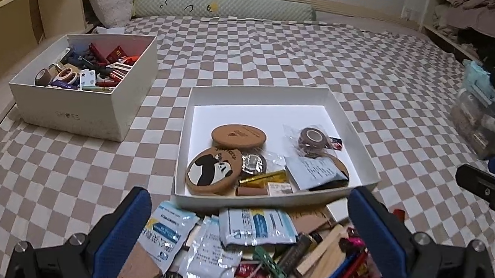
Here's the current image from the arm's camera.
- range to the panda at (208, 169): 36.0 cm.
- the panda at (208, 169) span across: 6.4 cm.
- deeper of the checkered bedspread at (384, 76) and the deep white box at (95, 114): The checkered bedspread.
